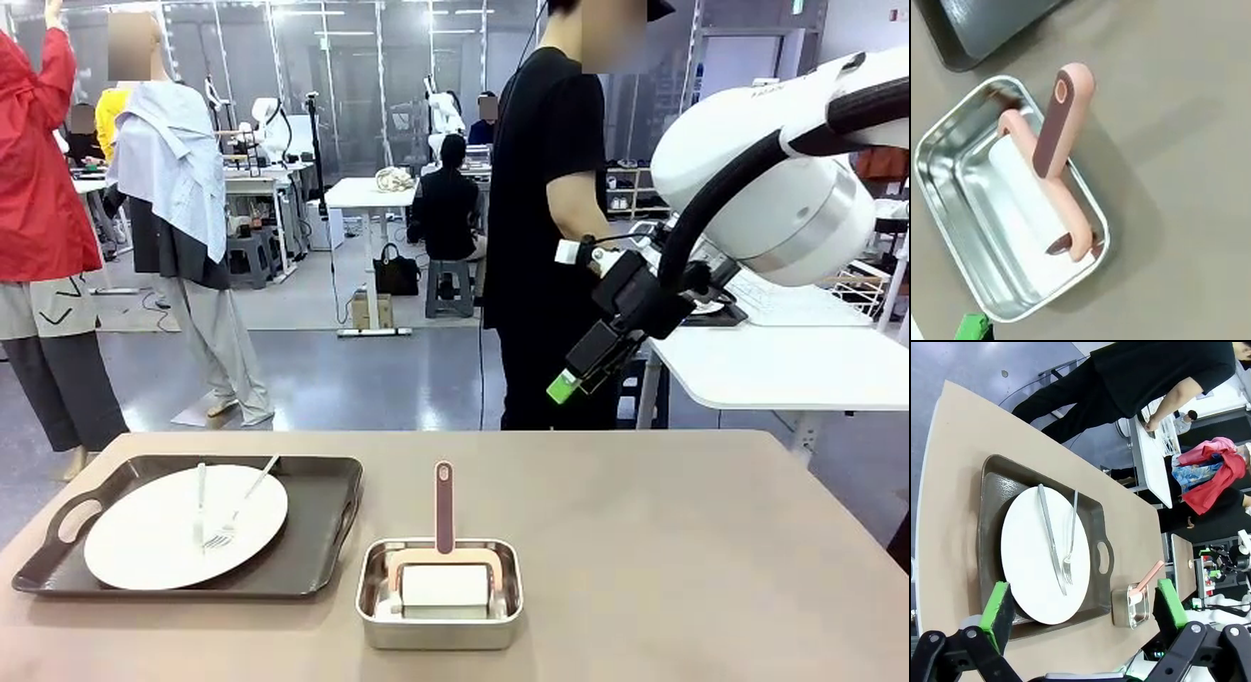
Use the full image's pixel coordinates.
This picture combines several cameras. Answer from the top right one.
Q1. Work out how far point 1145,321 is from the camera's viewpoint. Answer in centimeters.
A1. 38.2 cm.

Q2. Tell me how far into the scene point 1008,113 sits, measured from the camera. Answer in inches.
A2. 15.8 in.

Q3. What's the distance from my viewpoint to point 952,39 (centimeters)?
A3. 49.6 cm.

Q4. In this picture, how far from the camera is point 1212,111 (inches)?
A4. 15.4 in.

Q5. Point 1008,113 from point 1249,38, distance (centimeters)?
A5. 21.3 cm.

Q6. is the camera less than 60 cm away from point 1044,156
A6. Yes.

